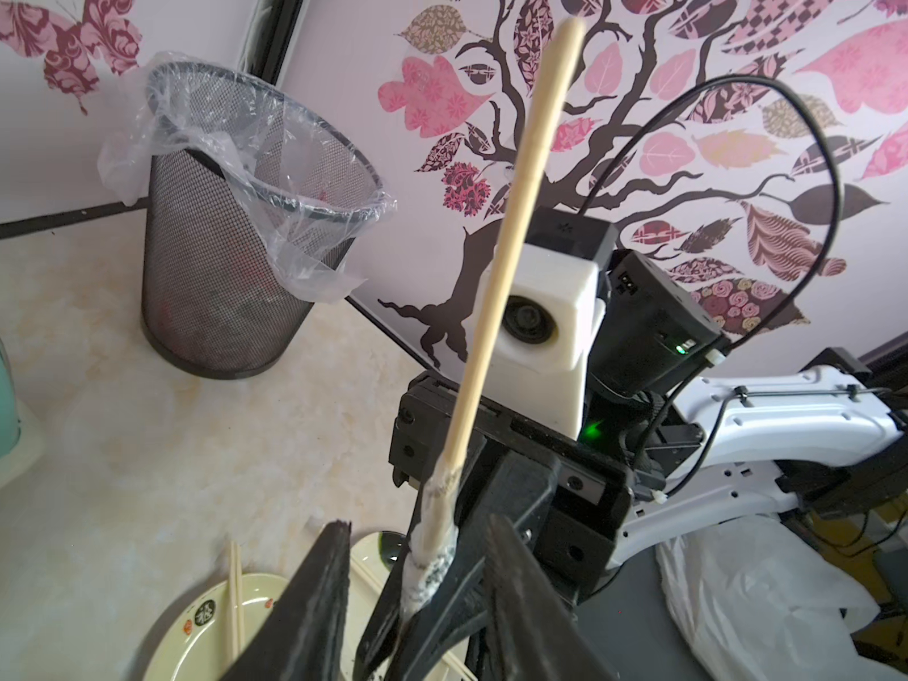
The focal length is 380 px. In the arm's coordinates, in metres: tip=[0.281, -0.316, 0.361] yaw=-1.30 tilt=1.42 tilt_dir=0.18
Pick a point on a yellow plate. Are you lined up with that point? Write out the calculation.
Yellow plate: pixel (188, 658)
Spot straight below the gripper: (413, 541)
Error right in the picture ≈ -0.010 m
Error up in the picture ≈ 0.047 m, after correcting for the viewing angle (in raw pixels, the point is below the landing spot)
Picture right, in the arm's axes = (cos(yaw), sin(yaw)) = (cos(-1.30), sin(-1.30)) = (0.267, -0.964)
Picture up, in the arm's axes = (-sin(yaw), cos(yaw)) = (0.964, 0.267)
Move = error right × picture right + error up × picture up = -0.010 × (0.267, -0.964) + 0.047 × (0.964, 0.267) = (0.043, 0.022) m
Target = tip + move = (0.281, -0.316) + (0.043, 0.022) = (0.324, -0.294) m
Distance to move = √(0.043² + 0.022²) = 0.048 m
Lined up (within 0.02 m)? 0.048 ≥ 0.02, so no
